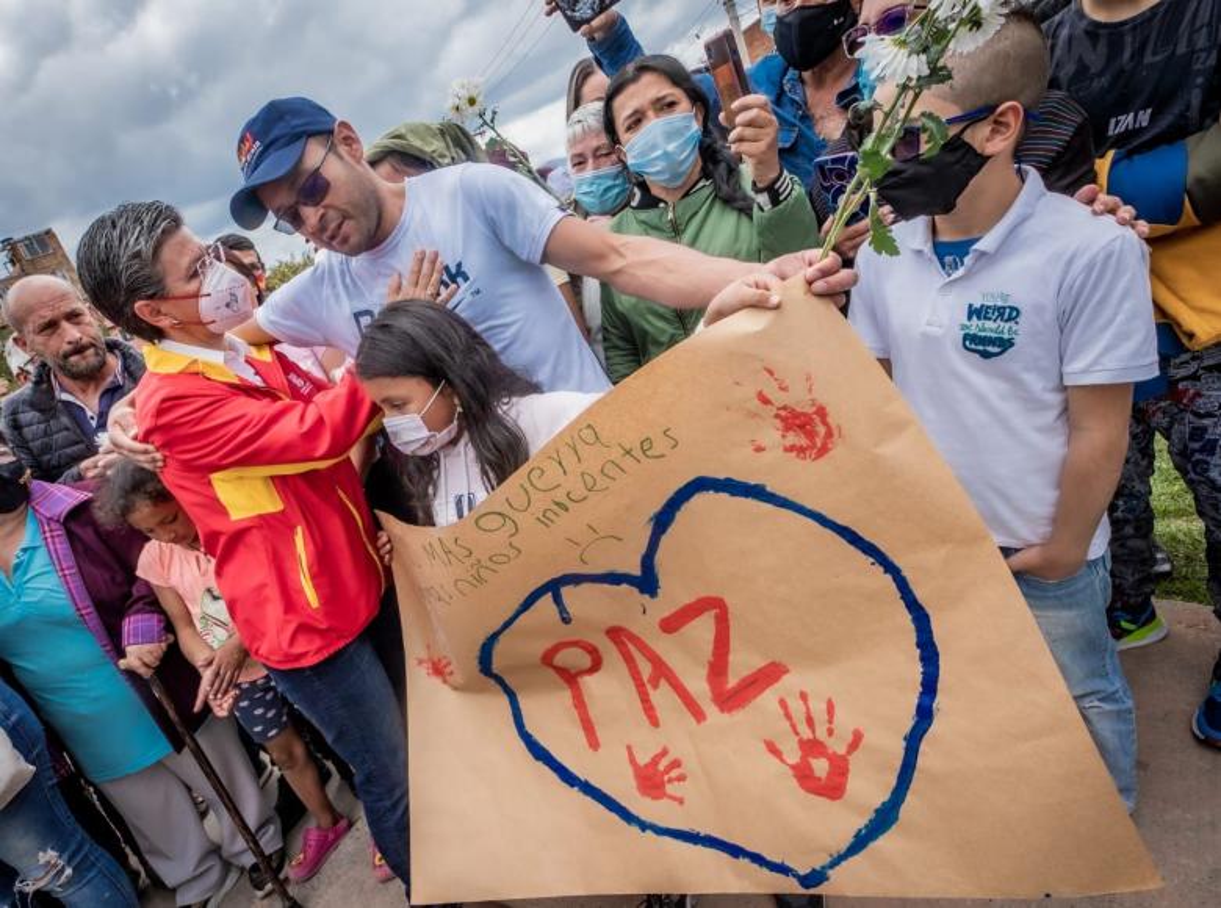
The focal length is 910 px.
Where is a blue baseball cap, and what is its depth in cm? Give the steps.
Position in the image: (273, 151)
Edges: (234, 219), (306, 97)
Span in the image = sqrt((306 - 234)**2 + (219 - 97)**2) = 142 px
Real span ~ 20.2 cm
Distance = focal length * real span / span in the image = 910 * 20.2 / 142 = 129.5 cm
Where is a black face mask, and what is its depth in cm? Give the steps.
Position in the image: (932, 180)
Edges: (886, 202), (985, 155)
Span in the image = sqrt((985 - 886)**2 + (202 - 155)**2) = 110 px
Real span ~ 12.4 cm
Distance = focal length * real span / span in the image = 910 * 12.4 / 110 = 102.6 cm
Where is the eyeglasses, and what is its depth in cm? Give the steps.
Position in the image: (908, 132)
Edges: (846, 133), (994, 111)
Span in the image = sqrt((994 - 846)**2 + (133 - 111)**2) = 150 px
Real span ~ 17.2 cm
Distance = focal length * real span / span in the image = 910 * 17.2 / 150 = 104.3 cm
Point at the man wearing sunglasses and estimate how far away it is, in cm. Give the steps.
Position in the image: (465, 240)
Edges: (235, 202), (841, 291)
Span in the image = sqrt((841 - 235)**2 + (291 - 202)**2) = 613 px
Real span ~ 92.0 cm
Distance = focal length * real span / span in the image = 910 * 92.0 / 613 = 136.6 cm
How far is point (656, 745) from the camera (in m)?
1.016
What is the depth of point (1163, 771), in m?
1.396
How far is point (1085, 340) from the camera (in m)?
1.023
